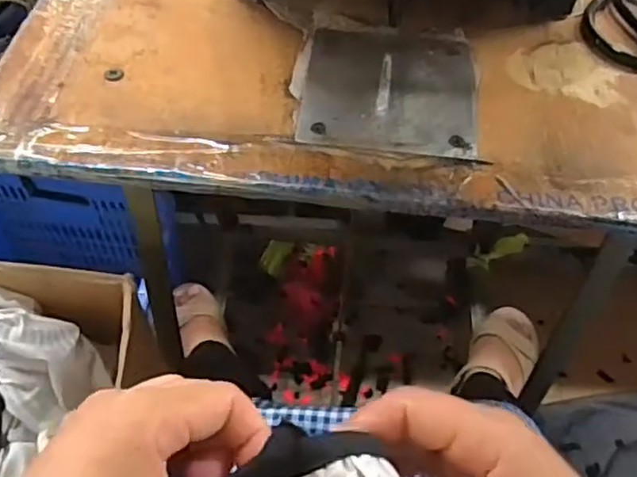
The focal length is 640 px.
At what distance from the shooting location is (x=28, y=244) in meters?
1.156

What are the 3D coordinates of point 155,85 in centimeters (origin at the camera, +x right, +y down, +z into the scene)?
(-12.3, -11.5, 46.8)

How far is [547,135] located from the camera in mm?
453

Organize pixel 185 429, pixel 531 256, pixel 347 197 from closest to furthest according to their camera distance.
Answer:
pixel 185 429 < pixel 347 197 < pixel 531 256

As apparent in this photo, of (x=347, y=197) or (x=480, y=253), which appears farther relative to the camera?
(x=480, y=253)

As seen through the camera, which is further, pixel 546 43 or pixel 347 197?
pixel 546 43

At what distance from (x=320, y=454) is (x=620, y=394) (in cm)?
106.2

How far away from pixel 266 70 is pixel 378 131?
0.339 ft

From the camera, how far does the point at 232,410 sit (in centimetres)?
25.2

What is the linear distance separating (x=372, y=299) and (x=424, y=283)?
10.7 centimetres

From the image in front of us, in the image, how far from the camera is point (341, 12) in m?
0.526

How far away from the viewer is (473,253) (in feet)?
3.555

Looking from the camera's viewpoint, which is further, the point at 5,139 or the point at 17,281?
the point at 17,281

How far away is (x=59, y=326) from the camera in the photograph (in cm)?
57.4

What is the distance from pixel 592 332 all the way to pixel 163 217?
30.87 inches

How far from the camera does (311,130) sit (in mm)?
445

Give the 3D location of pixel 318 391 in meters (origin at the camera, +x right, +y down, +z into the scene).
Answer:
(0.000, 0.264, 1.139)

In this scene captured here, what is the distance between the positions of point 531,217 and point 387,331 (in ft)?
2.785

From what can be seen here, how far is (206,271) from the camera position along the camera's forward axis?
3.534 feet

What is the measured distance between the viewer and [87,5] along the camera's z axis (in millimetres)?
525

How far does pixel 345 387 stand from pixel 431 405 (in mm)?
903

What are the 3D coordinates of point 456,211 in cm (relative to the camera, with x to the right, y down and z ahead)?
(9.0, -1.8, 41.5)

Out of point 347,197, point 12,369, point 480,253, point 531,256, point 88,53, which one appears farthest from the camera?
point 531,256
